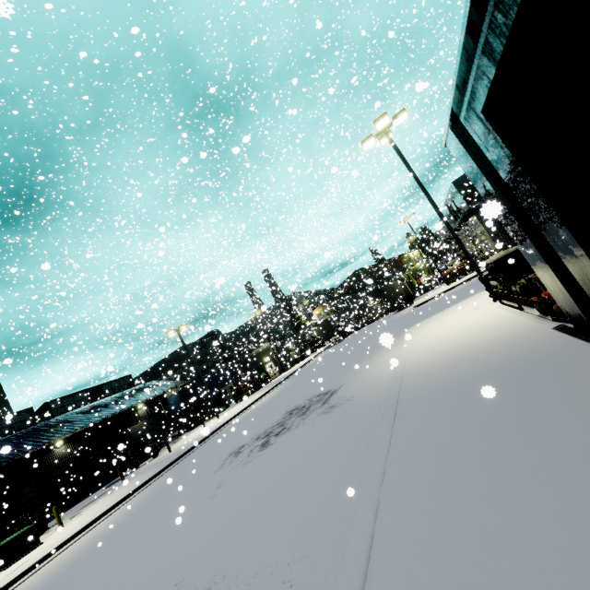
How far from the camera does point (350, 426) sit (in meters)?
8.46

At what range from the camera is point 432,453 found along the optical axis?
4594mm

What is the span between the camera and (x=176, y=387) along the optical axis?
37.8 metres

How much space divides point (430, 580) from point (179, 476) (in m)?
14.9

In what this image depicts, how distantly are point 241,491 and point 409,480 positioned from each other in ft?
18.4

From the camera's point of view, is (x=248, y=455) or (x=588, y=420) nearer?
(x=588, y=420)

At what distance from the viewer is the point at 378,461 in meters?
5.16

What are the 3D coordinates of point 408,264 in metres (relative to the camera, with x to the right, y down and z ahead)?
(21.36, -5.79, 55.34)

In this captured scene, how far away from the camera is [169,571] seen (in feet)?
19.8

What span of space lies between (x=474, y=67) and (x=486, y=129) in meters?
1.13

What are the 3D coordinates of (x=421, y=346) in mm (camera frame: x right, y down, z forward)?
(5244, 2116, 12203)

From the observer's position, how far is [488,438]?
4.22 m

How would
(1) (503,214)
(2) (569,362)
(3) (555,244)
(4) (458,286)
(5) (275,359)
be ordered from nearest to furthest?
(2) (569,362)
(3) (555,244)
(1) (503,214)
(4) (458,286)
(5) (275,359)

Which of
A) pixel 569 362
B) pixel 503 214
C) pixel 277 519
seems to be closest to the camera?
pixel 569 362

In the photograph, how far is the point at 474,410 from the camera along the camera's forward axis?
203 inches

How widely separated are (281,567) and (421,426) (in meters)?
3.27

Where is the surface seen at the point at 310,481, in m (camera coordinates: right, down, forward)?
(0.34, 4.12, 6.51)

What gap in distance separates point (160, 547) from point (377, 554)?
22.4 ft

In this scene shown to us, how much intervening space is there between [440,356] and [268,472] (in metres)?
6.29

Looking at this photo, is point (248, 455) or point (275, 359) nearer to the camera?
point (248, 455)

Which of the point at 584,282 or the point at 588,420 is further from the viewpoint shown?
the point at 584,282

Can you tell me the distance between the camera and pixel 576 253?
4.87 metres

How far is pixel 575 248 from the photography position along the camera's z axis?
4793 millimetres
